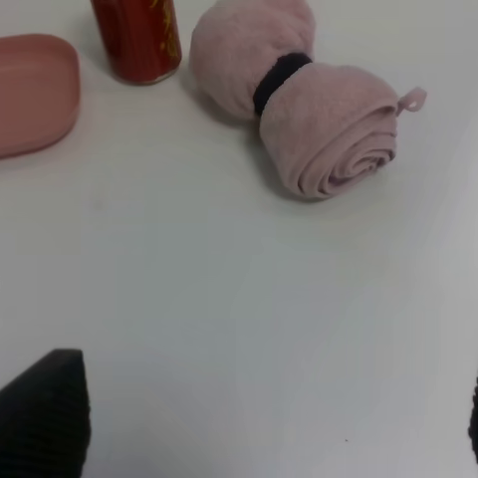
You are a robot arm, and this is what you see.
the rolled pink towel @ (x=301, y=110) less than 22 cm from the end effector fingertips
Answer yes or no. No.
